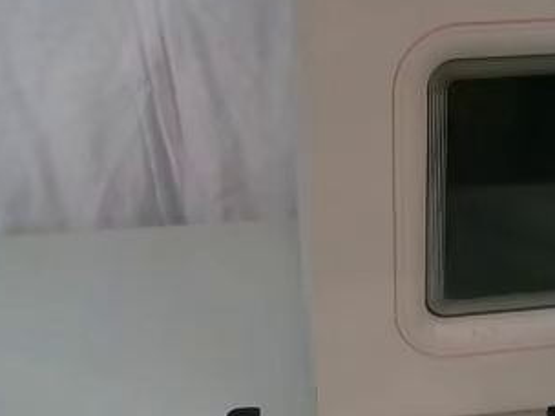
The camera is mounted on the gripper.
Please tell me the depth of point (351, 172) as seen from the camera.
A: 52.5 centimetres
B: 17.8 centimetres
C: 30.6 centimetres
C

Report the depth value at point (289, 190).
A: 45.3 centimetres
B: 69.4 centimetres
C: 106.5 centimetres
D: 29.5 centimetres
B

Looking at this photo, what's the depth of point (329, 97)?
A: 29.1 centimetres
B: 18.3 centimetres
A

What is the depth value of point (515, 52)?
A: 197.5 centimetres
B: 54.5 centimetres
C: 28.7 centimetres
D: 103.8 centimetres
C

